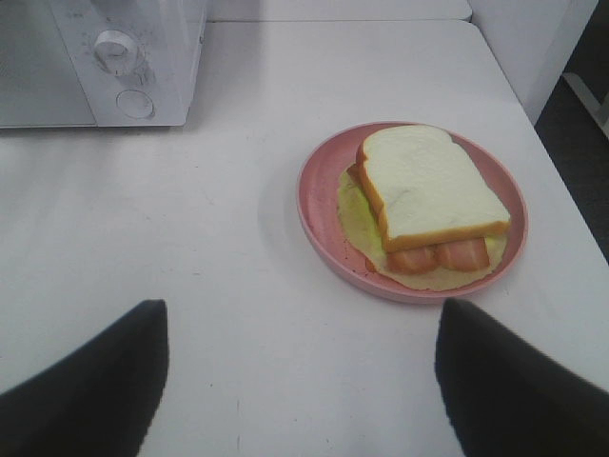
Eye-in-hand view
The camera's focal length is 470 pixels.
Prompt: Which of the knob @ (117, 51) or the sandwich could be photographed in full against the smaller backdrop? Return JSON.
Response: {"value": "the knob"}

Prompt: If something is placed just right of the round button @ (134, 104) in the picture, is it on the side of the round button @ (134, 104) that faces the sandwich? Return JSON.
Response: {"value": "yes"}

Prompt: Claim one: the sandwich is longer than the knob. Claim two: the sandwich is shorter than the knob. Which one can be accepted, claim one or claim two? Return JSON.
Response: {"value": "claim one"}

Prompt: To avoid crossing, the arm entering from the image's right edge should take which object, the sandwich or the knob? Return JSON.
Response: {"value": "the sandwich"}

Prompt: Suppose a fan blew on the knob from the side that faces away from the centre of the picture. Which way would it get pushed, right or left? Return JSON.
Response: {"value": "right"}

